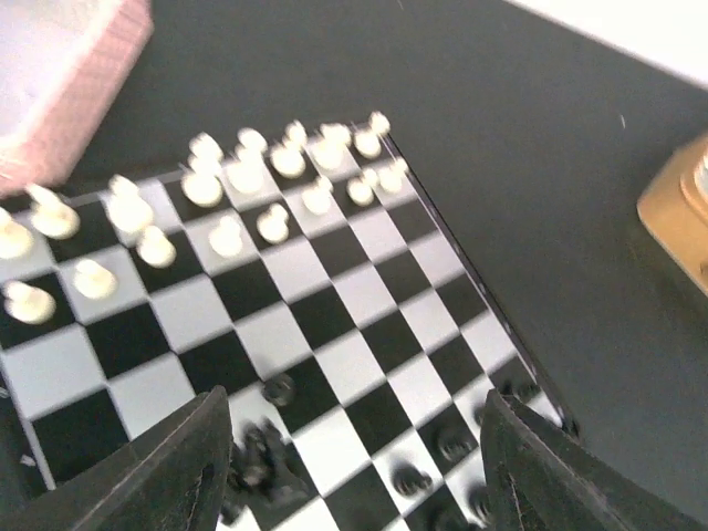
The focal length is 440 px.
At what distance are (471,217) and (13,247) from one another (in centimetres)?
29.4

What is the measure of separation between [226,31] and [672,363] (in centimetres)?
45.6

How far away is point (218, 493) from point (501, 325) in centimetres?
24.2

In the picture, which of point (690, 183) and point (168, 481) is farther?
point (690, 183)

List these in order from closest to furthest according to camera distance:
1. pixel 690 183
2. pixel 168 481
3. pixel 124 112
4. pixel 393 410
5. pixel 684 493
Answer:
1. pixel 168 481
2. pixel 393 410
3. pixel 124 112
4. pixel 684 493
5. pixel 690 183

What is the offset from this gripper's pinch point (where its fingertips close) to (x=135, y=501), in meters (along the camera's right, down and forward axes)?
(-0.030, -0.002, -0.038)

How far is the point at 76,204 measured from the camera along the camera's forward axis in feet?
0.734

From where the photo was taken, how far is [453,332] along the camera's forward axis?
0.277 meters

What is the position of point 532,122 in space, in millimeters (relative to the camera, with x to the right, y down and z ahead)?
(177, -147, 432)

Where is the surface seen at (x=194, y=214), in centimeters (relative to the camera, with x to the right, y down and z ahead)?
(-9.2, -3.1, 24.5)

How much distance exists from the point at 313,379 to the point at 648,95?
58.4cm

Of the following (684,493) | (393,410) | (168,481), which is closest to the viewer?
(168,481)

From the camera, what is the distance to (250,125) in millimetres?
304

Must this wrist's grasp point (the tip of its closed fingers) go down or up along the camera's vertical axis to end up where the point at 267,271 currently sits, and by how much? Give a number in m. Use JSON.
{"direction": "up", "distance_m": 0.031}

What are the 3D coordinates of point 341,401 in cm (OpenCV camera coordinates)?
(-0.8, 7.1, 23.3)

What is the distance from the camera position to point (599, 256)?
0.385 m

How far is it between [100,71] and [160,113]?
0.042 m

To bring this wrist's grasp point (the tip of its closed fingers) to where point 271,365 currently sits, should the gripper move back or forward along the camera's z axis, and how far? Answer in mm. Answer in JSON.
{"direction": "forward", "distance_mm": 132}

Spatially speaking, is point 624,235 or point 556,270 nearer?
point 556,270

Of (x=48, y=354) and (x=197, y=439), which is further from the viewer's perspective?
(x=48, y=354)

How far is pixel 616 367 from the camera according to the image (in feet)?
1.112

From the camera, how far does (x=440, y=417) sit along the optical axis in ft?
0.822

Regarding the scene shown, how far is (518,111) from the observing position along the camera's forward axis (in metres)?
0.429

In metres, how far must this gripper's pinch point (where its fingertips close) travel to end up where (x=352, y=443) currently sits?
0.143

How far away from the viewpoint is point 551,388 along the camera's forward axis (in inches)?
11.33

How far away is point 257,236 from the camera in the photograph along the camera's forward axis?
253 millimetres
